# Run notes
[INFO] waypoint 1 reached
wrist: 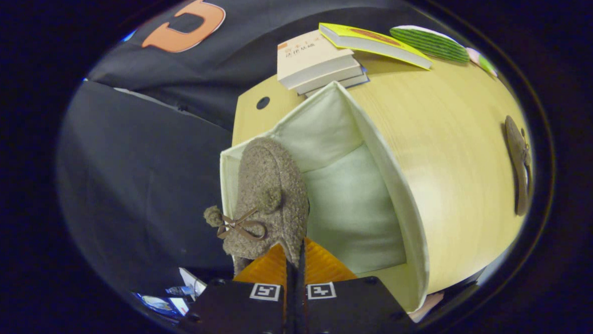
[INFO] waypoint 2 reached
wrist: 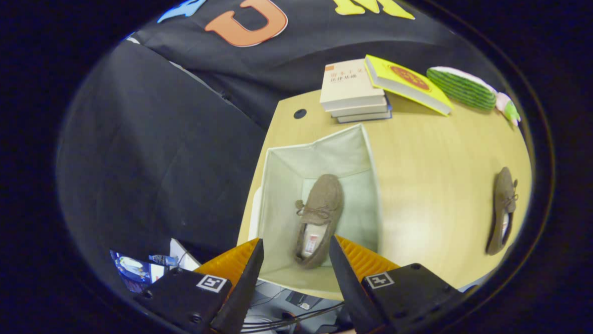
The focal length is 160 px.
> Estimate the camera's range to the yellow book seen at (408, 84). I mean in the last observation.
~0.284 m
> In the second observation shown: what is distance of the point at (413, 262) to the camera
~0.212 m
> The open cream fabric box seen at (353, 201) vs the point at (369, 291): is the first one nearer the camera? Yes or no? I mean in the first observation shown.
No
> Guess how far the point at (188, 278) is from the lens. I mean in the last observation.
~0.055 m
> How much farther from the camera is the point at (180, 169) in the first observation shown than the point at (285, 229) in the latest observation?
0.347 m
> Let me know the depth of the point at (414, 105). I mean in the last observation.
~0.372 m
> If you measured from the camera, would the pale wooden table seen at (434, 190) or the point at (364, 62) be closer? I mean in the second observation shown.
The pale wooden table seen at (434, 190)
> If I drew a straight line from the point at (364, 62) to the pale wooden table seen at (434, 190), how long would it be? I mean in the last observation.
~0.468 m
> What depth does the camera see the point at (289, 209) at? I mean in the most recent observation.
~0.354 m
